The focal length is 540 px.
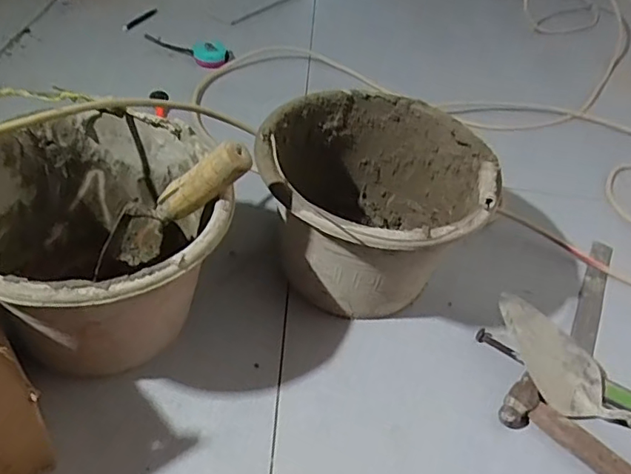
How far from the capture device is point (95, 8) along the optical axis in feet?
4.341

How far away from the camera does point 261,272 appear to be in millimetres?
738

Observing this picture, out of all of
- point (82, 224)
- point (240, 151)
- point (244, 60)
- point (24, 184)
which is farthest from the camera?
point (244, 60)

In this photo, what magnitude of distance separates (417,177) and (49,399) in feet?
1.729

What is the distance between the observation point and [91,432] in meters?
0.546

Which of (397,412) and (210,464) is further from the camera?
(397,412)

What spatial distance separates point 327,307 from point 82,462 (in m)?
0.318

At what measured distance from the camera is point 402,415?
0.597 metres

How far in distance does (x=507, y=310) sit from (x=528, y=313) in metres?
0.029

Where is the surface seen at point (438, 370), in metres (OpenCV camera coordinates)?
(0.146, 0.160, 0.646)

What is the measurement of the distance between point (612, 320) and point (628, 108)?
658 millimetres

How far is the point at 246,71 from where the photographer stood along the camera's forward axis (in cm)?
114.7

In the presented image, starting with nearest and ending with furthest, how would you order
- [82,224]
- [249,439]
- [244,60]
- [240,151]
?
[240,151]
[249,439]
[82,224]
[244,60]

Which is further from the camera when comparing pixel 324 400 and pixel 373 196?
pixel 373 196

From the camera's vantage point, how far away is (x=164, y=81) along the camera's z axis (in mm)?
1143

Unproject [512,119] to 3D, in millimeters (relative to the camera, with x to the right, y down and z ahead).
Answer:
(411, -245, 1129)

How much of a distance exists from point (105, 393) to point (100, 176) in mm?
256

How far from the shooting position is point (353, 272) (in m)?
0.610

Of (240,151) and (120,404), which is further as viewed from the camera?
(120,404)

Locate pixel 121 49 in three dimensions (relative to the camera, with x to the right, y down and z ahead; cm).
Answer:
(-41.7, -40.3, 116.1)

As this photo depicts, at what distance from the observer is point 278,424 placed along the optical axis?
0.570m

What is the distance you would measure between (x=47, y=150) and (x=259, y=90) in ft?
2.049

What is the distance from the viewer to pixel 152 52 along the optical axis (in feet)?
3.866
